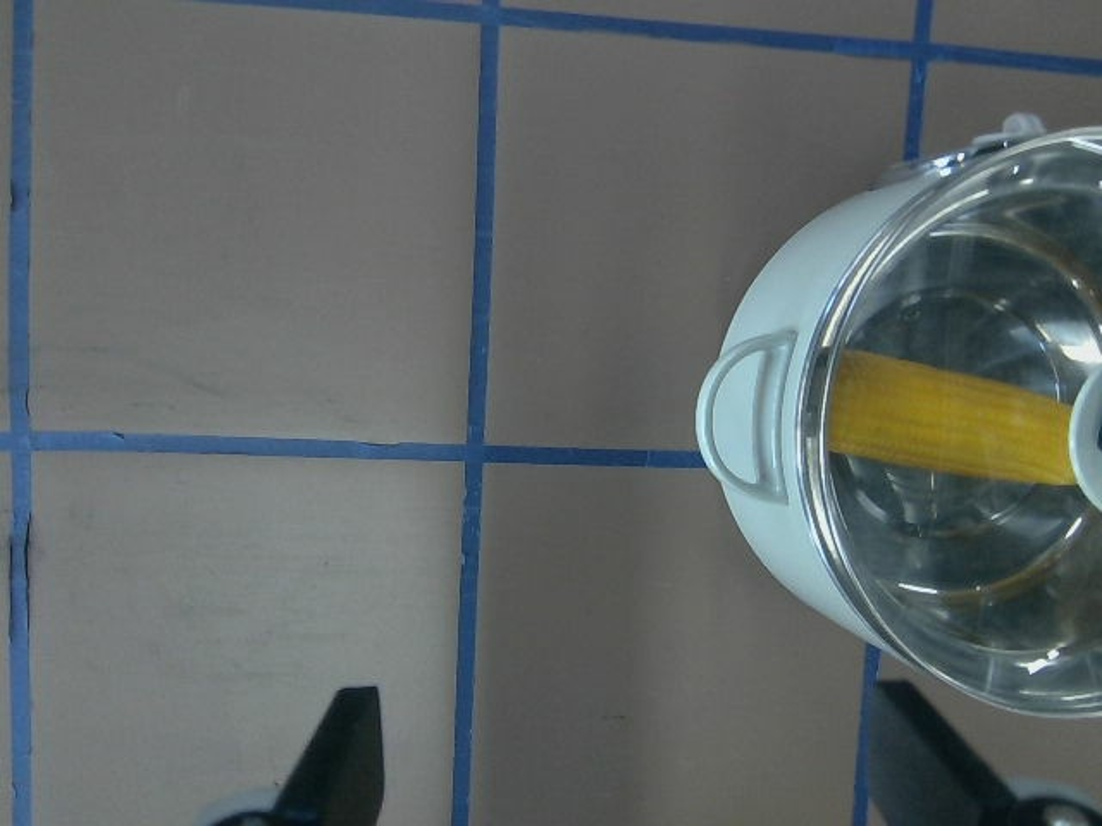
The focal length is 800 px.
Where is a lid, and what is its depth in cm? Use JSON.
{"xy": [951, 391], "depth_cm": 39.8}
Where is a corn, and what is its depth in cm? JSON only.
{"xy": [913, 413], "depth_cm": 39.6}
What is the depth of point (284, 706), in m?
0.448
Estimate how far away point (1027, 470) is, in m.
0.404
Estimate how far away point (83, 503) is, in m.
0.431
